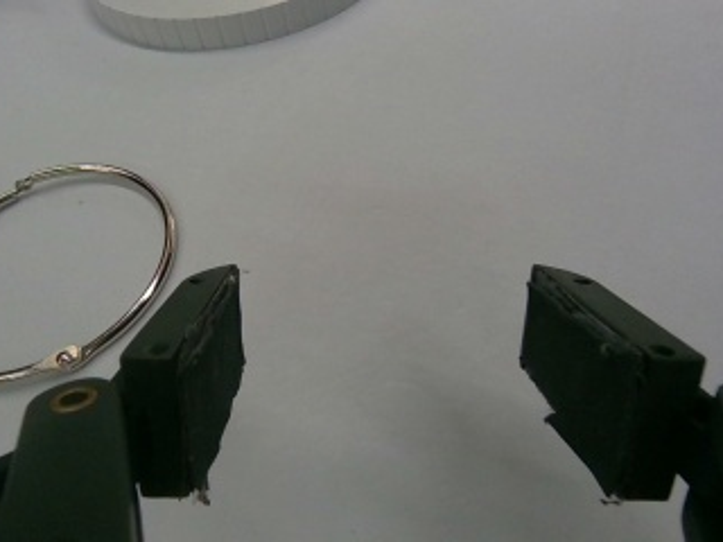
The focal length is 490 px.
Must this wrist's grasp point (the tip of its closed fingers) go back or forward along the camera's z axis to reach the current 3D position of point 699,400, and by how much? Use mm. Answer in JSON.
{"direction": "back", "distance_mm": 44}

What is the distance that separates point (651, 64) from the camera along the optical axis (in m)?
0.202

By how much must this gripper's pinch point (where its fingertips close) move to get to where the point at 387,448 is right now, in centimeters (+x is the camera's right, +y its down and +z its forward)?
(0.3, 3.9, 1.4)

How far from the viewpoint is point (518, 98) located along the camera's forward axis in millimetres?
196

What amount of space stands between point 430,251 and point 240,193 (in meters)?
0.072

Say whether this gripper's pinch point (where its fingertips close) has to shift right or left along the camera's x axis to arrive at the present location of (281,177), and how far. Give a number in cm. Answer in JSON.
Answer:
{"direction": "left", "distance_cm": 3.4}

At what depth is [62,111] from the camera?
209mm

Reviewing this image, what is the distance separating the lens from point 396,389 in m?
0.134

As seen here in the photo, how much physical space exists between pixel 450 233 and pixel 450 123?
53mm

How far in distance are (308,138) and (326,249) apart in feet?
0.176

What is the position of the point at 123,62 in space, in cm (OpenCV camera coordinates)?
(-11.4, -10.0, 22.8)

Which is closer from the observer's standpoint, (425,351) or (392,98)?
(425,351)

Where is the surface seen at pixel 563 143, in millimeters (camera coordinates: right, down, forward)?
(73, -47, 182)

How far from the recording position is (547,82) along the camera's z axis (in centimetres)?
20.0

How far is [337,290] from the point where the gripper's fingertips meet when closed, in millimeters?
41

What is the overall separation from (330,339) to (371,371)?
15 millimetres

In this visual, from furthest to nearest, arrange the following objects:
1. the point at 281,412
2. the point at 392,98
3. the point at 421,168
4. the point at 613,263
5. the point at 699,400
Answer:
the point at 392,98 → the point at 421,168 → the point at 613,263 → the point at 281,412 → the point at 699,400

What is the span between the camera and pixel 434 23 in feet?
0.746

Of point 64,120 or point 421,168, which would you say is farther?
point 64,120

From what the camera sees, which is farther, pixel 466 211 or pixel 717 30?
pixel 717 30

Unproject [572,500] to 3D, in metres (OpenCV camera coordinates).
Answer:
(0.050, 0.054, 0.118)

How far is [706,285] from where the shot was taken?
14.8 cm

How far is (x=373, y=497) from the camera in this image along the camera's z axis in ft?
0.394

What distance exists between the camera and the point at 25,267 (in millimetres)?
164

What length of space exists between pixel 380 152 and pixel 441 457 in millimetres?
110

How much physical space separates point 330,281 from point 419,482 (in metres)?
0.064

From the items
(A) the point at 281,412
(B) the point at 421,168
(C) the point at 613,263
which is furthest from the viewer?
(B) the point at 421,168
